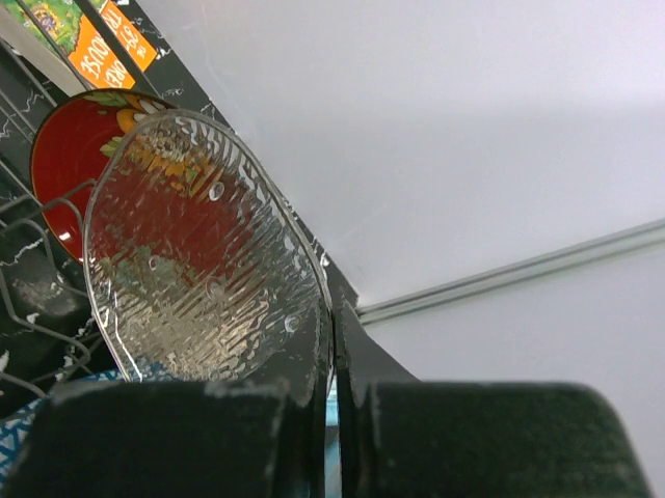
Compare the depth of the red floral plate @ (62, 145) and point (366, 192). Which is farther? point (366, 192)
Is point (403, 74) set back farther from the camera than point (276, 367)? yes
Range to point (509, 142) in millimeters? 553 millimeters
